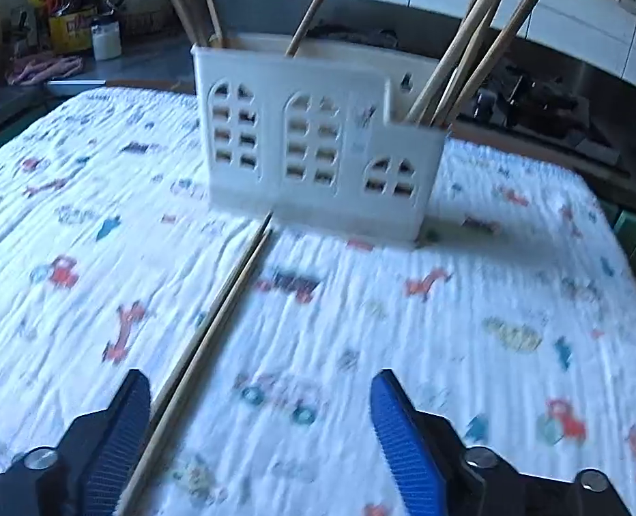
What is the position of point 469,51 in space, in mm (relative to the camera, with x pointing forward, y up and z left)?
(216, 121, -93)

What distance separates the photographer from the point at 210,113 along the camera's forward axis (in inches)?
12.01

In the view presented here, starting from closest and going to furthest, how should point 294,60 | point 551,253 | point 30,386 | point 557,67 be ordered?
point 30,386 < point 294,60 < point 551,253 < point 557,67

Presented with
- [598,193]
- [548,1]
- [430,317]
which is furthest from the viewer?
[548,1]

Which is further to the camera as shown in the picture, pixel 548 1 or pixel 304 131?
pixel 548 1

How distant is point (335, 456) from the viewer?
20.6cm

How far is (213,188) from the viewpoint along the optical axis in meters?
0.351

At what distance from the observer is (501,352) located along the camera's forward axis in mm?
272

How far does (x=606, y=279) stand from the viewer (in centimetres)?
35.7

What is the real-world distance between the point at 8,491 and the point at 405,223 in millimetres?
317

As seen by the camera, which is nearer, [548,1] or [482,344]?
[482,344]

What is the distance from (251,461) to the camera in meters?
0.198

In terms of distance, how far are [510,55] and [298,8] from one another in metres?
0.573

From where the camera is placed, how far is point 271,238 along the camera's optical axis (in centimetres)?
33.2

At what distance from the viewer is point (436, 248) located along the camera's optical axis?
1.153 feet

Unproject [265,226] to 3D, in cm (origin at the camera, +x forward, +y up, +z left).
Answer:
(33.4, 2.5, 4.2)

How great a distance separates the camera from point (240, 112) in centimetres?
29.8

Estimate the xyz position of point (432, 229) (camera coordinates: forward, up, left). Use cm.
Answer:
(37.1, 2.6, -10.4)

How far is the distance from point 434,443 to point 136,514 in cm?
16.3

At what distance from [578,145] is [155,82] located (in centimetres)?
78.6

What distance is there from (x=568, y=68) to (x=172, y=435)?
1.217 m

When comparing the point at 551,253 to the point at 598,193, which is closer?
the point at 551,253

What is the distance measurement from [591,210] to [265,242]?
41.7 centimetres
